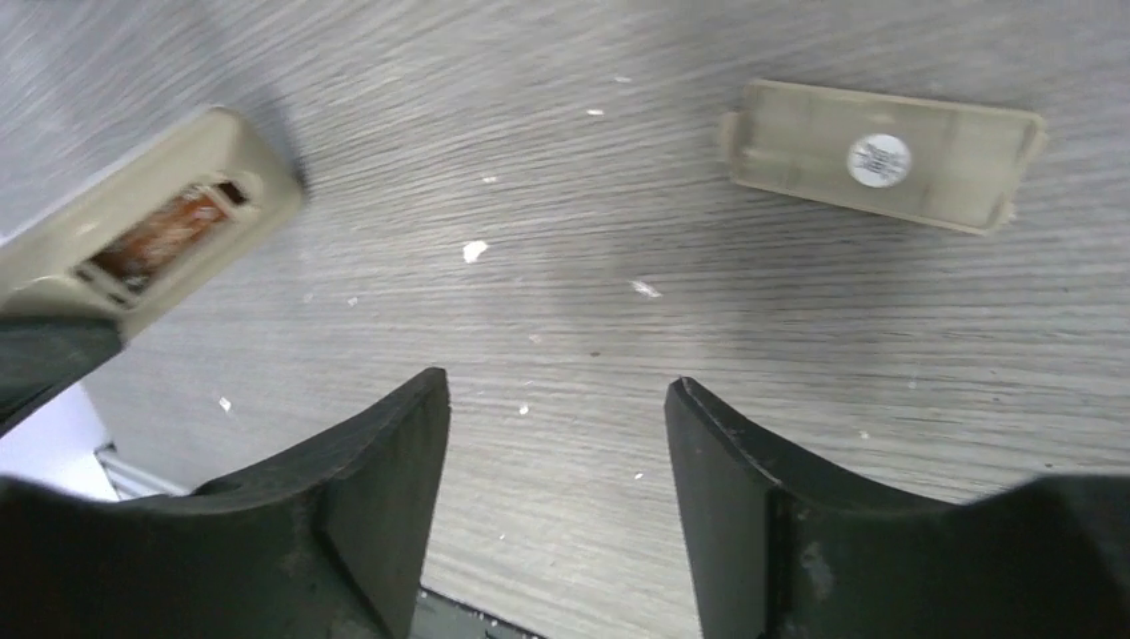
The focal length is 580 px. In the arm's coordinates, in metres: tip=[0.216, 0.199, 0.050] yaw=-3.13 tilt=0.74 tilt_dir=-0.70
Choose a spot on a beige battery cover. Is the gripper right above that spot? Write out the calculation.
Beige battery cover: pixel (920, 160)
Going straight down, the gripper lands at: (630, 333)
Error right in the image ≈ 0.067 m
Error up in the image ≈ 0.058 m
Image right, in the arm's axes = (cos(yaw), sin(yaw)) = (cos(-3.13), sin(-3.13)) = (-1.000, -0.012)
Image up, in the arm's axes = (-sin(yaw), cos(yaw)) = (0.012, -1.000)
Move = error right × image right + error up × image up = 0.067 × (-1.000, -0.012) + 0.058 × (0.012, -1.000) = (-0.066, -0.059) m
New position = tip + move = (0.216, 0.199) + (-0.066, -0.059) = (0.150, 0.140) m
Distance to move = √((-0.066)² + (-0.059)²) = 0.089 m
Lined up (within 0.02 m)? 0.089 ≥ 0.02, so no
